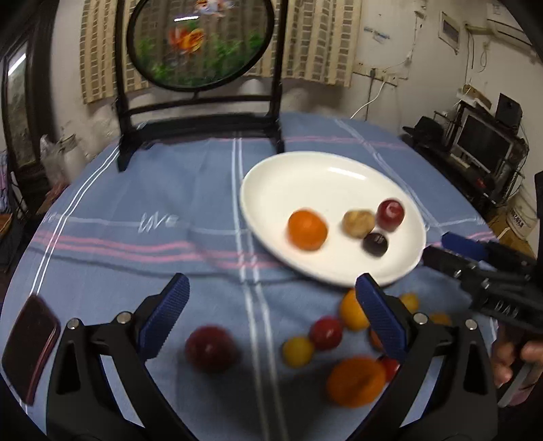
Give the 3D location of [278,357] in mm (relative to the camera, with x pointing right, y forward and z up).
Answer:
(5, 147, -120)

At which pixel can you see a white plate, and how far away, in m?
(305, 176), 0.330 m

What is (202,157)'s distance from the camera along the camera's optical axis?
369 mm

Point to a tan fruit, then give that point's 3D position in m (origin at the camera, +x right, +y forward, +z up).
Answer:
(358,223), at (0.098, 0.221, -0.010)

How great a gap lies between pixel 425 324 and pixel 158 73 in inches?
19.84

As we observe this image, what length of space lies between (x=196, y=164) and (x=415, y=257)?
361 mm

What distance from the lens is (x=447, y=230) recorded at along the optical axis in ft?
0.86

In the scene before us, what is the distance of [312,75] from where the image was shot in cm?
77.8

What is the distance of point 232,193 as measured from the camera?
0.978ft

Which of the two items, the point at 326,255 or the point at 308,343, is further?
the point at 326,255

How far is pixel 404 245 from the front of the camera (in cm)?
23.3

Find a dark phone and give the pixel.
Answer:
[30, 345]

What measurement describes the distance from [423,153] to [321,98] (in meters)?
0.70

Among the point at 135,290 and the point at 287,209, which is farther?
the point at 287,209

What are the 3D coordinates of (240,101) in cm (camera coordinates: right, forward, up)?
(-6.6, 39.0, 24.0)

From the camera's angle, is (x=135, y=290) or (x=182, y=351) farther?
(x=135, y=290)

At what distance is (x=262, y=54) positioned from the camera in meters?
0.33

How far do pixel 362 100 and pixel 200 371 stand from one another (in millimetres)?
1331

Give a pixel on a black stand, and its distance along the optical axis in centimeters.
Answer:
(203, 129), 41.0 centimeters

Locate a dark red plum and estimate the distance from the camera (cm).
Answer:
[210, 348], 12.0 cm

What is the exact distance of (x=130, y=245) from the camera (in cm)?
21.1

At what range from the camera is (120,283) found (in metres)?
0.17
